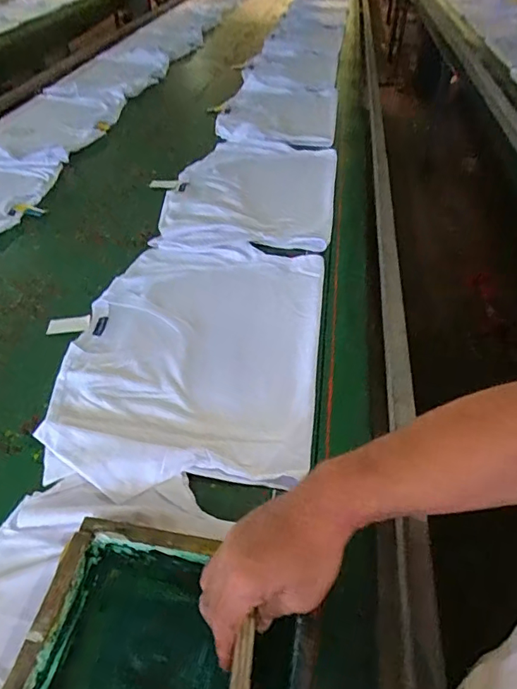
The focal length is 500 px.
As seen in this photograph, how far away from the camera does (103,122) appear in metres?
1.51

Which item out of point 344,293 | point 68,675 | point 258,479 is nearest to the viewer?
point 68,675

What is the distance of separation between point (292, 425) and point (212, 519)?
0.17m

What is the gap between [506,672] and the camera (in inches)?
13.47

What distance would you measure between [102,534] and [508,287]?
1.09 meters

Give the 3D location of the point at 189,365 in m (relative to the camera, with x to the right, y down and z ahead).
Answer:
(-0.106, 0.032, 0.771)

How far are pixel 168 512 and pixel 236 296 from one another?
422mm

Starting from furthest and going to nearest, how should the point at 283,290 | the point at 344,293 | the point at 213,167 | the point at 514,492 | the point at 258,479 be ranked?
the point at 213,167, the point at 344,293, the point at 283,290, the point at 258,479, the point at 514,492

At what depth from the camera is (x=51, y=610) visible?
0.48m

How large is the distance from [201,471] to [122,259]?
1.784ft

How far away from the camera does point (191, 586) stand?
0.53m

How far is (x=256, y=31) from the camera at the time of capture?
223.1 cm

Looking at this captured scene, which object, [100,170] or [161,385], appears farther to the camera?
[100,170]

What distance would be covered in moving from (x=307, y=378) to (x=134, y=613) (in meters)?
0.38

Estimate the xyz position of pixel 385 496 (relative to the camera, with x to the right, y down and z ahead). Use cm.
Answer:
(10.1, 12.2, 39.9)

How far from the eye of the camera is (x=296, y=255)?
0.99 meters

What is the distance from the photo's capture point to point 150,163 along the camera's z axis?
1.55 meters

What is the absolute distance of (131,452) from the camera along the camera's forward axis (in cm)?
62.1

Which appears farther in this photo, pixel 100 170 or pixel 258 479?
pixel 100 170

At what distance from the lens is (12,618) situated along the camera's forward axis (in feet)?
1.67

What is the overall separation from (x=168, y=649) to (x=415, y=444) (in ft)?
1.03

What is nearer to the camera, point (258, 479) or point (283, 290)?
point (258, 479)

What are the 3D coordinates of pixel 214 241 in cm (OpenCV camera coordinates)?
(-8.8, -20.6, 100.3)
